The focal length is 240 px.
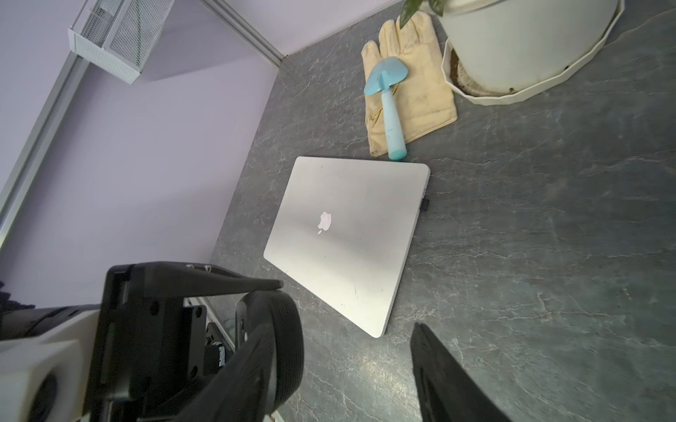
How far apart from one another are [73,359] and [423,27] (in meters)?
0.493

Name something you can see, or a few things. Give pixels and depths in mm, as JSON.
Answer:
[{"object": "laptop", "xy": [347, 238], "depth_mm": 356}, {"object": "table", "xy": [513, 255], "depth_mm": 230}]

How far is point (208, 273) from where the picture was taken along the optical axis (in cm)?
15.8

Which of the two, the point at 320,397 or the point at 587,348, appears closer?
the point at 587,348

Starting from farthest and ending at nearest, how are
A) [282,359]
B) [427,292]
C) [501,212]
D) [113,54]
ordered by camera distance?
1. [113,54]
2. [427,292]
3. [501,212]
4. [282,359]

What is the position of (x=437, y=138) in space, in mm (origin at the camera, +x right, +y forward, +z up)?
(131, 317, 83)

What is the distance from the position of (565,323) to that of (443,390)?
199 millimetres

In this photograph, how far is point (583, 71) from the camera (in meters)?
0.233

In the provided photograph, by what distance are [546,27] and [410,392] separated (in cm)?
34.3

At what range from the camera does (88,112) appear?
517 mm

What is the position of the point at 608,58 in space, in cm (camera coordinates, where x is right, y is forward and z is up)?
(25.4, 22.3, 12.9)

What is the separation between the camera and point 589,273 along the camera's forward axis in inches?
7.64

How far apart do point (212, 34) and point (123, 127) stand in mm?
329

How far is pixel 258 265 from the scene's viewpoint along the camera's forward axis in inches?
20.01

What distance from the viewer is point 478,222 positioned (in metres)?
0.257

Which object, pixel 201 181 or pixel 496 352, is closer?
pixel 496 352

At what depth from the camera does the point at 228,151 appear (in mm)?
703

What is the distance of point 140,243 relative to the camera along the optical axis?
1.973 feet
